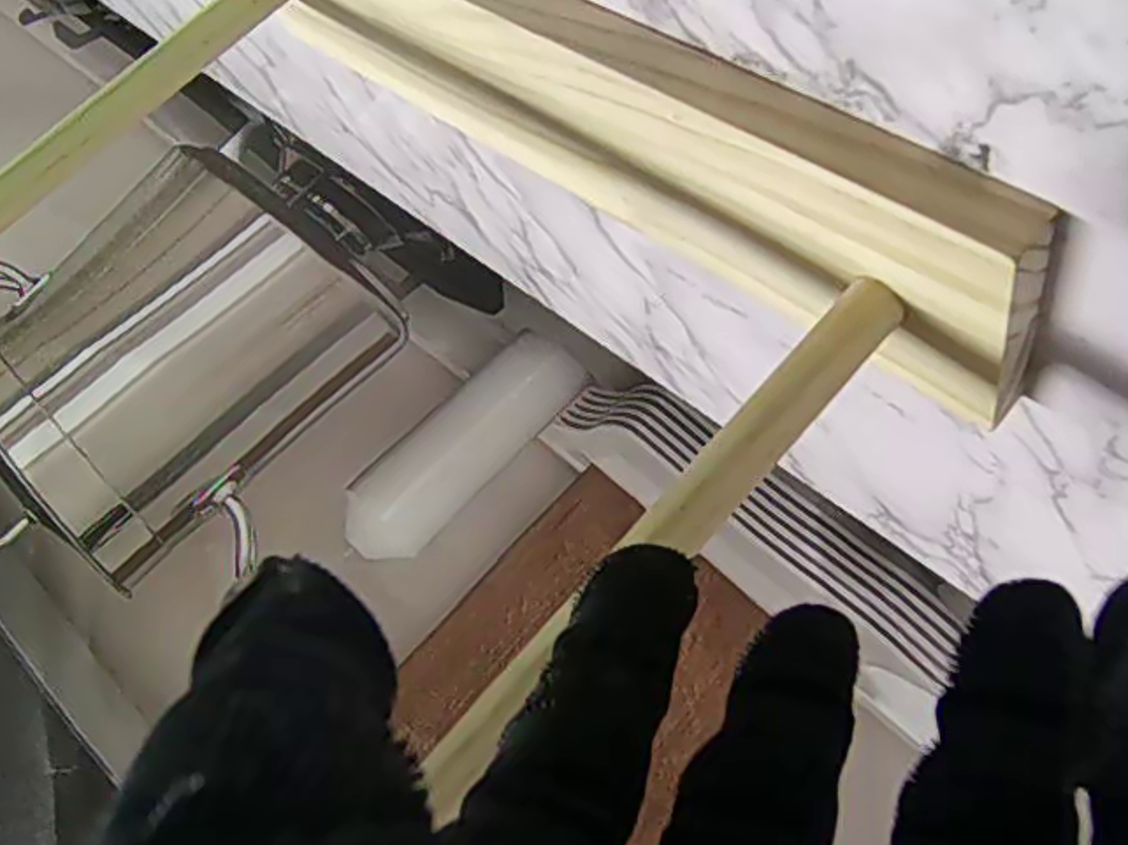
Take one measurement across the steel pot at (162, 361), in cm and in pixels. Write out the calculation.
True size: about 27.2 cm
Edges: (36, 521), (264, 187)
Apparent size = sqrt((264 - 36)^2 + (521 - 187)^2) = 404 px
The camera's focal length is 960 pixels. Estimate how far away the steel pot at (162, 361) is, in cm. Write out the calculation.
Distance from the camera = focal length * true size / apparent size = 960 * 27.2 / 404 = 64.6 cm
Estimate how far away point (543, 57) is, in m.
0.257
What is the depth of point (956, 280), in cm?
20.8
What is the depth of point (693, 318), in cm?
39.4
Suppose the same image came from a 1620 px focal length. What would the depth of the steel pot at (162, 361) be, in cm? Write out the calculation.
Distance from the camera = focal length * true size / apparent size = 1620 * 27.2 / 404 = 109.1 cm
